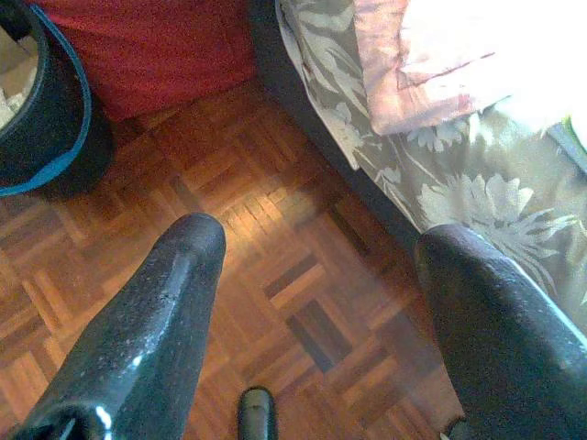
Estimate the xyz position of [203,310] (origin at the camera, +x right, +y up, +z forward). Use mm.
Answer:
(-20, -20, 80)

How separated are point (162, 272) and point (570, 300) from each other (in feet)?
1.525

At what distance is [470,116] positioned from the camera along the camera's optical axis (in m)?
0.372

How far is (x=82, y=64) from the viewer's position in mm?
627

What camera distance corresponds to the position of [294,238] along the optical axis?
759mm

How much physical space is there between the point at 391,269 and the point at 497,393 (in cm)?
69.9

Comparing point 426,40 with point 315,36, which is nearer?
point 426,40

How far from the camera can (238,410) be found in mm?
680

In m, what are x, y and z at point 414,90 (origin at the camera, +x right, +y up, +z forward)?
(0.125, 0.132, 0.378)

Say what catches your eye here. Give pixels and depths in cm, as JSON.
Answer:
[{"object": "parquet floor", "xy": [275, 276], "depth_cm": 74.3}]

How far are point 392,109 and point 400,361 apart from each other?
0.512 m

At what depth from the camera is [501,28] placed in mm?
349

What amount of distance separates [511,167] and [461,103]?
82 mm

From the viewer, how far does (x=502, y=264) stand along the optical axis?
0.074 meters

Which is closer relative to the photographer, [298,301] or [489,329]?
[489,329]

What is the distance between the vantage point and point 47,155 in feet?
1.905

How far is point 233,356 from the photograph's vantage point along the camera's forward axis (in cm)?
71.1

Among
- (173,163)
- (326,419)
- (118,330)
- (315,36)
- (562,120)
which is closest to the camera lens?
(118,330)
